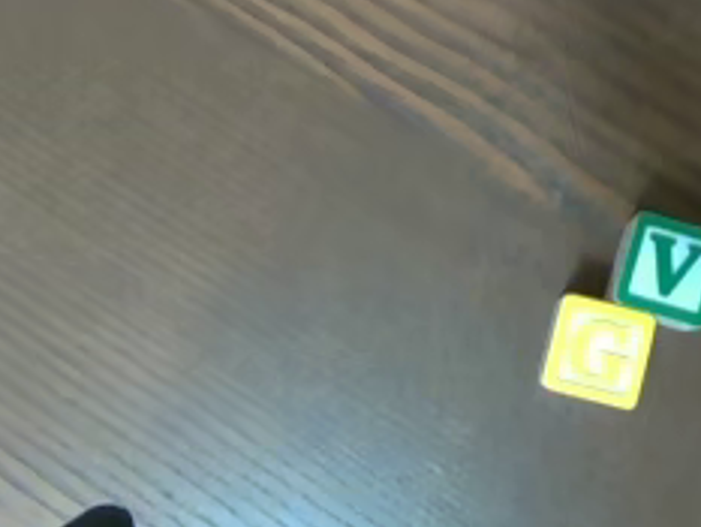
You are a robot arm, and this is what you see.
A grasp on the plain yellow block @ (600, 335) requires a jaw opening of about 3.0 centimetres.
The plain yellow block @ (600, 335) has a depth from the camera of 30.4 centimetres.
